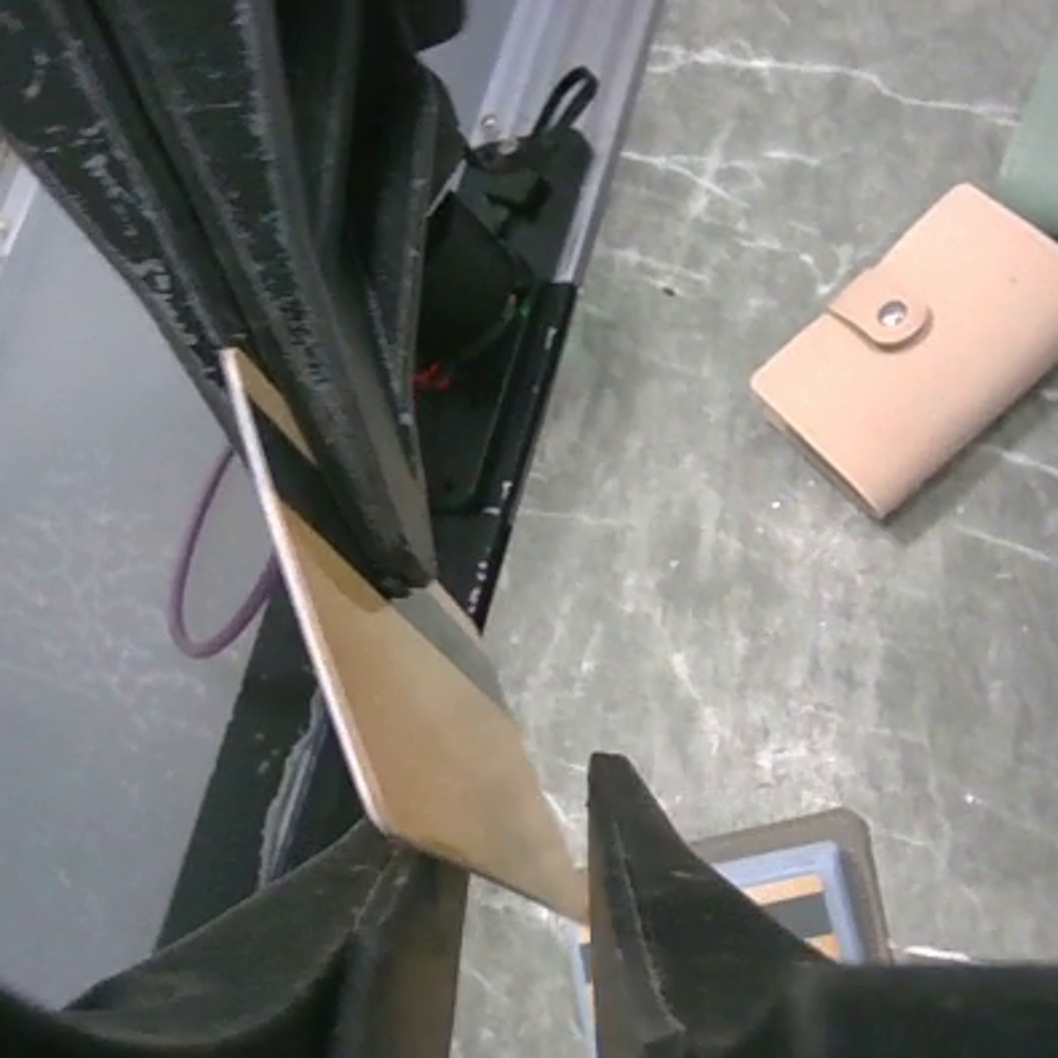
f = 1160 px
What's the physical length of the card holder at <976, 305>?
Answer:
4.2 inches
